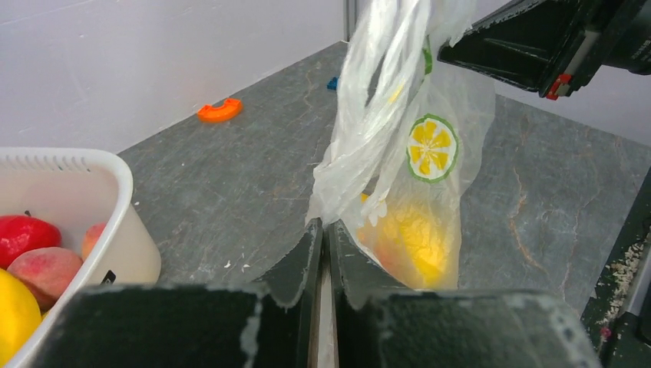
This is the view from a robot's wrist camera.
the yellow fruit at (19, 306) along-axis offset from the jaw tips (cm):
3
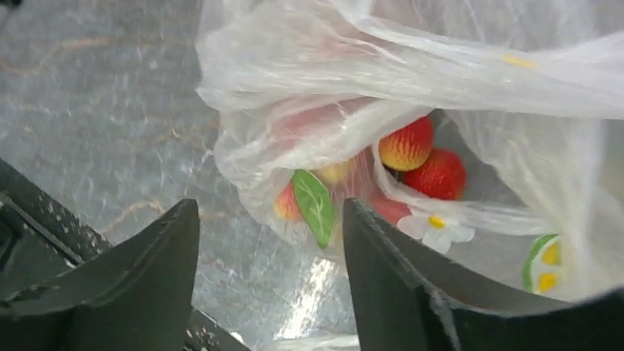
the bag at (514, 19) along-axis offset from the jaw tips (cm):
6
